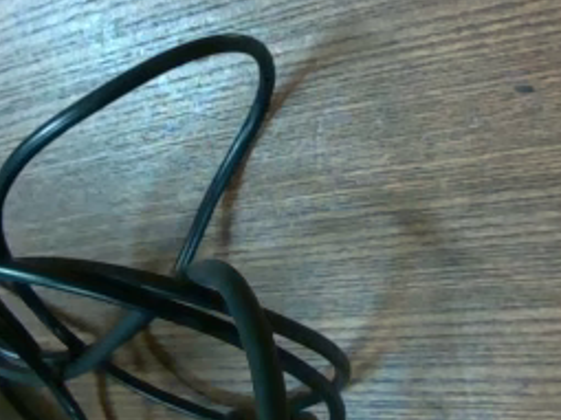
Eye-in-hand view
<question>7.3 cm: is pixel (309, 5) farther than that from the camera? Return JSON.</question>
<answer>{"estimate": true}</answer>
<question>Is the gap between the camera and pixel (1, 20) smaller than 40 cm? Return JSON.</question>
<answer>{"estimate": true}</answer>
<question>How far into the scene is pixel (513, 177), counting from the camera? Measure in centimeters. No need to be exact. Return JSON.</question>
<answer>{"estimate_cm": 14}</answer>
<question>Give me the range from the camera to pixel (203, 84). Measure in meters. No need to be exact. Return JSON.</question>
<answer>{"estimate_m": 0.17}</answer>
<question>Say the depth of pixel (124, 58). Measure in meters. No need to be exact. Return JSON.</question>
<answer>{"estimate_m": 0.18}</answer>
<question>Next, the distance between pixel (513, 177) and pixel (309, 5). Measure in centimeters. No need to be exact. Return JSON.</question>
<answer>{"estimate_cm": 6}</answer>
